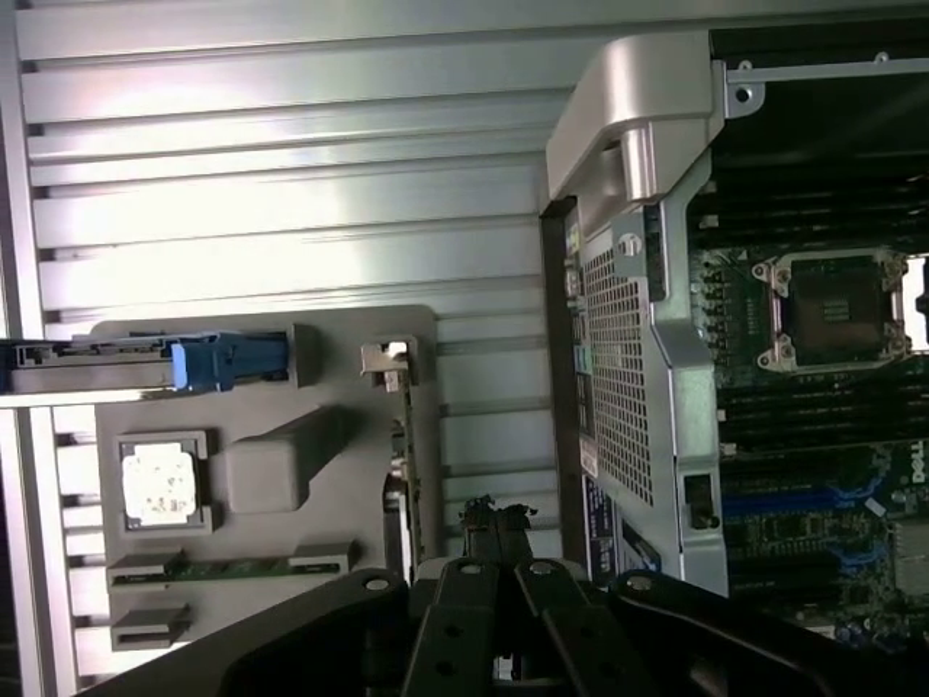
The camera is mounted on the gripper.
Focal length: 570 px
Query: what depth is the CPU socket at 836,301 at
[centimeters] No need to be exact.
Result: 35
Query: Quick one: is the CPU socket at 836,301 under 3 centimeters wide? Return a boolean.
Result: False
